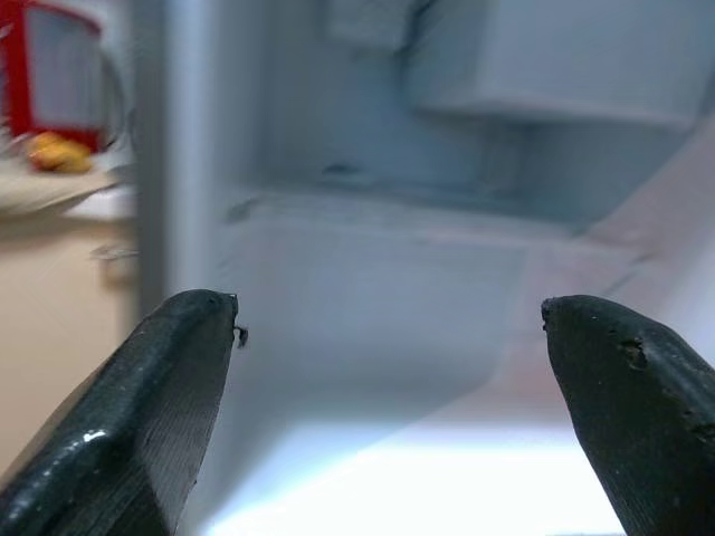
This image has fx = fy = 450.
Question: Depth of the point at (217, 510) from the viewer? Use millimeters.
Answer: 294 mm.

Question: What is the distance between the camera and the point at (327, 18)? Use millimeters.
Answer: 504 mm.

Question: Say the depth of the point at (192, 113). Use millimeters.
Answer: 209 mm.

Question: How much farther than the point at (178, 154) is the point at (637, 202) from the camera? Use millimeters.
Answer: 189 mm.

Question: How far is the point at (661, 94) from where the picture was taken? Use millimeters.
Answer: 330 mm.

